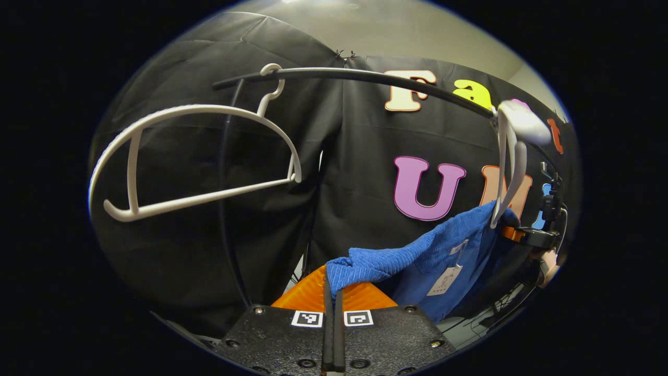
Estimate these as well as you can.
Input: Point 243,224 is how far from the camera?
Output: 475 mm
Input: What distance separates point 275,224 from the camera?
Output: 603 mm
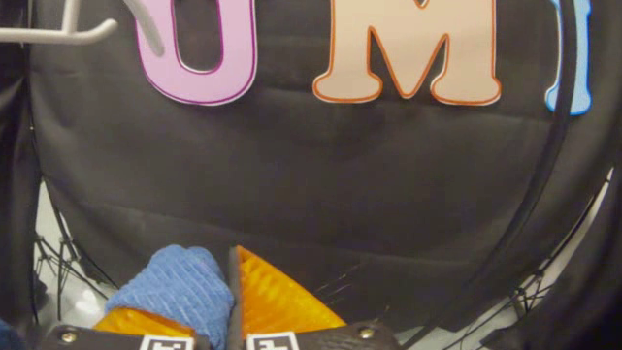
Input: Point 147,139 is how far from the camera?
Output: 572 mm
Input: What distance separates point 118,12 from the camera?
Output: 455 mm
